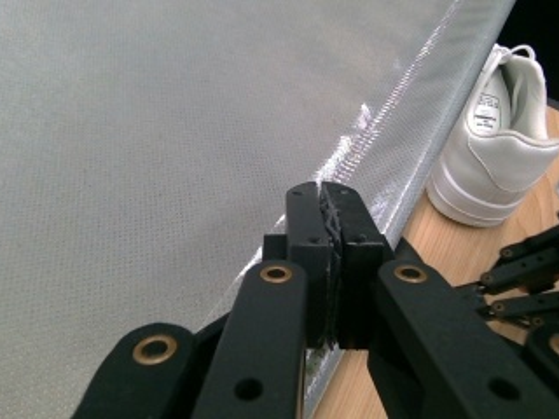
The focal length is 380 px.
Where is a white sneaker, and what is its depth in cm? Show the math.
Location: (498, 154)
Edge pixels: (464, 222), (541, 69)
Span in the image = sqrt((541 - 464)^2 + (222 - 69)^2) = 171 px
Actual span: about 14.4 cm
Depth = focal length * actual span / span in the image = 380 * 14.4 / 171 = 32.0 cm
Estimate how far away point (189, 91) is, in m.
0.142
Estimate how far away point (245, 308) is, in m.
0.063
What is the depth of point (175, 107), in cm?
13.7
